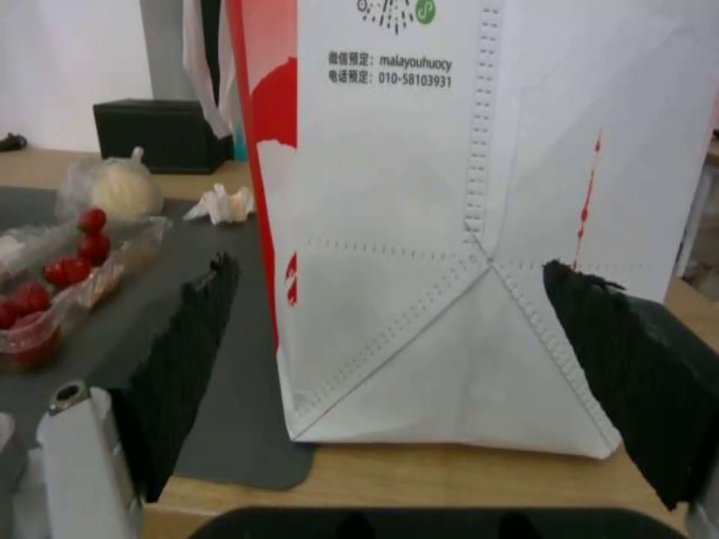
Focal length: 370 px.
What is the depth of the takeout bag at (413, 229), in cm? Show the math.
Physical span ≈ 21.2 cm
Opposite edges: (268, 229), (683, 229)
Apparent span = 683 - 268 = 415 px
Distance = focal length * physical span / apparent span = 370 * 21.2 / 415 = 18.9 cm
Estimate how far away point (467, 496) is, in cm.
20.6
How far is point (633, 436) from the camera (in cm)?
8.9
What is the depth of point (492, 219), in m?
0.18
